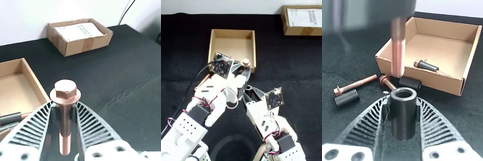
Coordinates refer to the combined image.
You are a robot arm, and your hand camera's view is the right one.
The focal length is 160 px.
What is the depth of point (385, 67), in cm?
30.3
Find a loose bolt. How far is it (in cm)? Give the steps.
Pixel: (356, 84)
Edge pixels: (334, 92), (375, 74)
Size in pixels = sqrt((375 - 334)^2 + (92 - 74)^2) = 45 px
Physical size ≈ 7.8 cm
Distance = focal length * physical size / size in pixels = 160 * 7.8 / 45 = 27.7 cm
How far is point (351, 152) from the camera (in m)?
0.07
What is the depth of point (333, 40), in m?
0.47
